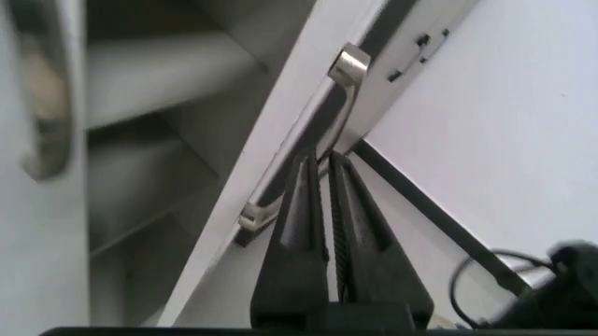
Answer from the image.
distance camera to the surface at (420, 145) (cm)	95.4
the surface at (542, 20) vs the surface at (496, 139) closest	surface at (542, 20)
distance from camera to the surface at (500, 57) (cm)	76.9
the surface at (451, 186) ↔ the surface at (487, 171) distance (cm)	10.9
